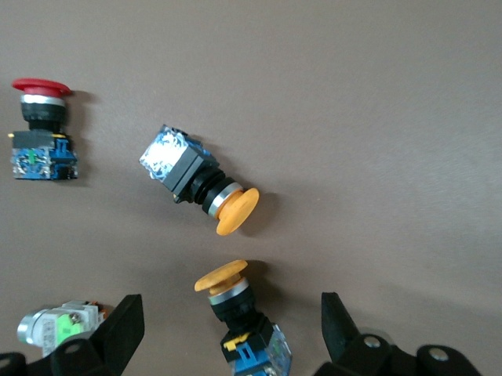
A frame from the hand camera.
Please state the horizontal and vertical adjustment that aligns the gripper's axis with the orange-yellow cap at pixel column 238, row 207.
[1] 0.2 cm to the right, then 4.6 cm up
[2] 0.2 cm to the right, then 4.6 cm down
1
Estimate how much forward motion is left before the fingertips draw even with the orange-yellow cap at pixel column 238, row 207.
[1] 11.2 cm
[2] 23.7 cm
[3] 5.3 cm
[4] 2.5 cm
4
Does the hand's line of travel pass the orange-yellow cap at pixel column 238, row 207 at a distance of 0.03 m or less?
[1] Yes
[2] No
2
